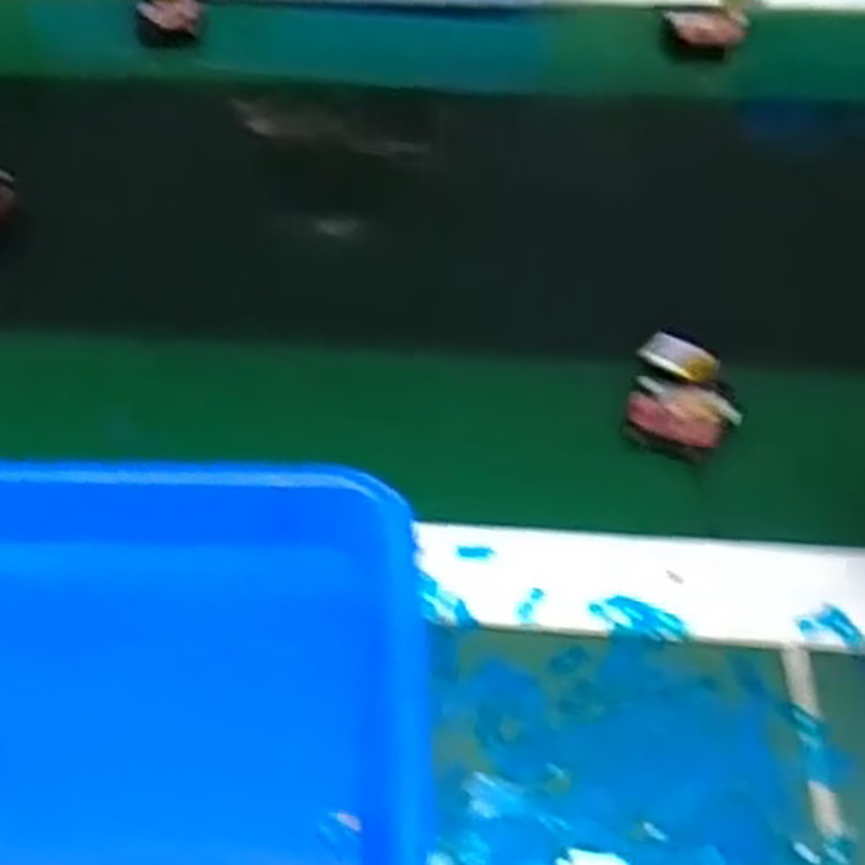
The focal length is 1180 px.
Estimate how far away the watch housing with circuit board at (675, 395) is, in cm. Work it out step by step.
Edge pixels: (681, 338), (681, 457)
True span: about 4.8 cm
Apparent span = 457 - 338 = 119 px
Depth = focal length * true span / apparent span = 1180 * 4.8 / 119 = 47.6 cm
